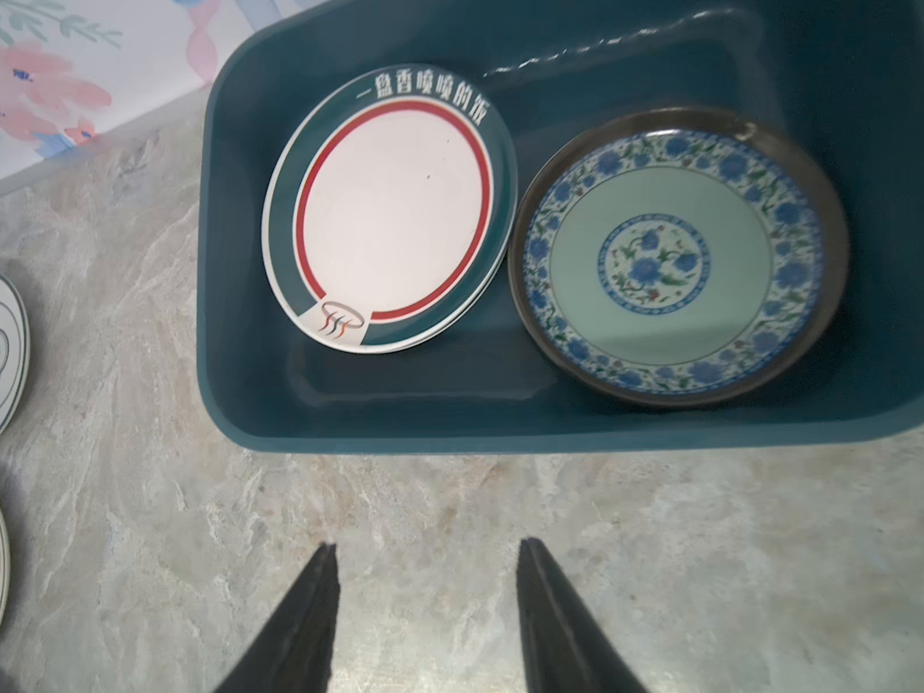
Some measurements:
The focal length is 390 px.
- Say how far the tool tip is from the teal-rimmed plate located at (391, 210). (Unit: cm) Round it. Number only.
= 21
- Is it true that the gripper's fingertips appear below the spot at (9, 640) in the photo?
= no
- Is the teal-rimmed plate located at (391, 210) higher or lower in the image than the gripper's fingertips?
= higher
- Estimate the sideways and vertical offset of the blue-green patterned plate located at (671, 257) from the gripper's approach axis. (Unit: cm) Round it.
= right: 14, up: 3
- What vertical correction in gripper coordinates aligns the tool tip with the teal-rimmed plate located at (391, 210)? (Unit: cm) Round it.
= up: 5
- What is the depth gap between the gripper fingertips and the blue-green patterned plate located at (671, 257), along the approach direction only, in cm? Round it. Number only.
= 15
